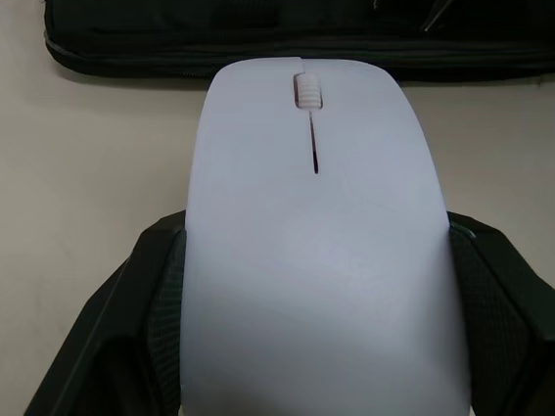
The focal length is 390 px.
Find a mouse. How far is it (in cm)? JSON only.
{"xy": [323, 305], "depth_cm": 7.0}
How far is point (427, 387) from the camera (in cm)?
6.8
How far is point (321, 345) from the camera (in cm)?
6.8
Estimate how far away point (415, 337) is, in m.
0.069
